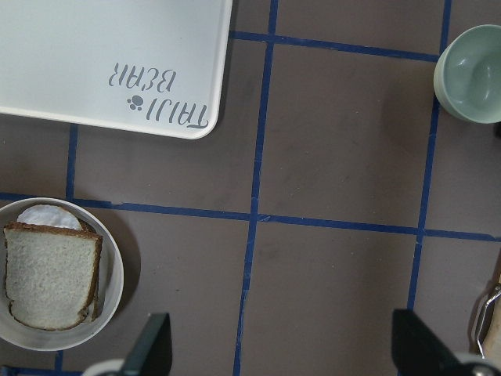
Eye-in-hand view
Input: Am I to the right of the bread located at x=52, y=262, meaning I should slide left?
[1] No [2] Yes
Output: [2]
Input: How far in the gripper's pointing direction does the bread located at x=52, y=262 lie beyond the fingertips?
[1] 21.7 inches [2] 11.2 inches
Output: [2]
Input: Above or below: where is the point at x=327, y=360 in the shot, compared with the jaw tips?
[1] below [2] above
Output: [1]
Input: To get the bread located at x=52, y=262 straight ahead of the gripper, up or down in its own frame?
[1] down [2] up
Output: [1]
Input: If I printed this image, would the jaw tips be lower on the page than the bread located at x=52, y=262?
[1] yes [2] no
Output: [1]
